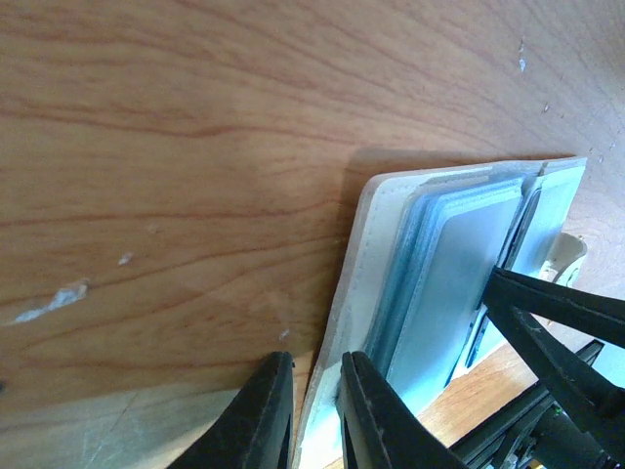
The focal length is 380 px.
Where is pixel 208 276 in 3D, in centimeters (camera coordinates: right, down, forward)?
(-1.9, 0.8, 7.1)

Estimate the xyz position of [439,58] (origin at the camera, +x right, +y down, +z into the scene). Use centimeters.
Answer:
(3.1, -4.1, 8.9)

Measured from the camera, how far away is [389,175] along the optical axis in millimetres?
85

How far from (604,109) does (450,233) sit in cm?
13.8

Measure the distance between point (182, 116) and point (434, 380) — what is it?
13.8 centimetres

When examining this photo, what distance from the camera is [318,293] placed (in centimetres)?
9.5

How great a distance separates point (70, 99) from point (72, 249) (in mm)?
21

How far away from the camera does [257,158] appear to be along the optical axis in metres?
0.068

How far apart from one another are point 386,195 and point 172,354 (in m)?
0.055

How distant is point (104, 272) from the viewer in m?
0.059

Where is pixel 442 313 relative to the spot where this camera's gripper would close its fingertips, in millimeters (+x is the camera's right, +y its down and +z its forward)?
(42, -10, 29)

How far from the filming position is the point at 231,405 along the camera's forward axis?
0.066m

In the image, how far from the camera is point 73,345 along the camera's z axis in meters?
0.060

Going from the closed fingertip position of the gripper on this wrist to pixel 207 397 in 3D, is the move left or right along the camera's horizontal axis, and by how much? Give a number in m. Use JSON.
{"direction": "left", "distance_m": 0.024}

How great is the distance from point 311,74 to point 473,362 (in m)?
0.159

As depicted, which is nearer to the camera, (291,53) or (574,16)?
(291,53)

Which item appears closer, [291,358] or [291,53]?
[291,53]

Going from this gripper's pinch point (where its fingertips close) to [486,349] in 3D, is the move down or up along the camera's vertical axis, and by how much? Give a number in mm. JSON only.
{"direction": "down", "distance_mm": 21}

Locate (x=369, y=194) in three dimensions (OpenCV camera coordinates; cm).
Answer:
(1.3, -0.9, 8.2)

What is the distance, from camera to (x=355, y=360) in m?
0.086

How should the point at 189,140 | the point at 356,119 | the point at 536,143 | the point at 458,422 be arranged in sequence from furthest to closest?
the point at 458,422 > the point at 536,143 > the point at 356,119 > the point at 189,140

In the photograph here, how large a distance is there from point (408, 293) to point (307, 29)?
0.068 m

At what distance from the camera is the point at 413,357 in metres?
0.122

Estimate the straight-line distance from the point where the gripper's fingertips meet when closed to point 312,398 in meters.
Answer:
0.015

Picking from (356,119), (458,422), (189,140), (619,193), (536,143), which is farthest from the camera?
(619,193)

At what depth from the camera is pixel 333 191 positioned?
84 mm
